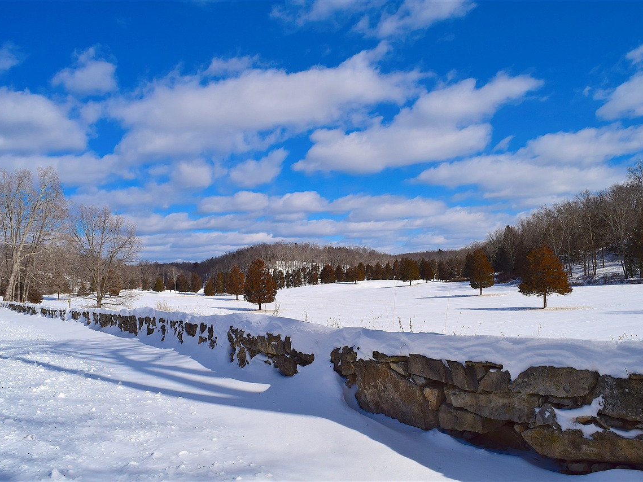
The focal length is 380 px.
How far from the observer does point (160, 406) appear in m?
5.06

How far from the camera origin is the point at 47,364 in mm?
7577

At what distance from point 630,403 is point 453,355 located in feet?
4.75

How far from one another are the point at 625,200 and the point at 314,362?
59.6 metres

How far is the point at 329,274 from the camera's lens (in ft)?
252

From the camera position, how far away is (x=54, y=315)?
18937 mm

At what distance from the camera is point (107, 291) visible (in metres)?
31.4

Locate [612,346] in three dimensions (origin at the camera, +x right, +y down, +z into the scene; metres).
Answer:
(2.37, 0.86, 3.04)

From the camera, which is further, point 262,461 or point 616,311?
point 616,311

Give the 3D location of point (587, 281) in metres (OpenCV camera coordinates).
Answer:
(27.98, 4.25, 39.33)

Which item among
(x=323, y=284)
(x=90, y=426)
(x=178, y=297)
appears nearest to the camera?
(x=90, y=426)

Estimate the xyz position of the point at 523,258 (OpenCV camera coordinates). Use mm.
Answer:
(25552, 2191, 47690)

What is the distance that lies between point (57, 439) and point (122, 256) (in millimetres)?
30379

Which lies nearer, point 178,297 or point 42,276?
point 42,276

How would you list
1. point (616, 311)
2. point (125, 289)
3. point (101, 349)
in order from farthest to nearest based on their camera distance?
point (125, 289), point (616, 311), point (101, 349)

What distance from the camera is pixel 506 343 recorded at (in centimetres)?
358

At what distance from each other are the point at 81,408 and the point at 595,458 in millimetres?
5523

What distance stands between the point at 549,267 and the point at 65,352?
22.7m

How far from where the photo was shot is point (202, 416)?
4646mm

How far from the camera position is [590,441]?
2998 mm

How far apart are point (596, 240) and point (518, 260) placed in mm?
9149

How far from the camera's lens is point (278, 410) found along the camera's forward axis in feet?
16.0

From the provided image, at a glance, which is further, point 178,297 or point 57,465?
point 178,297
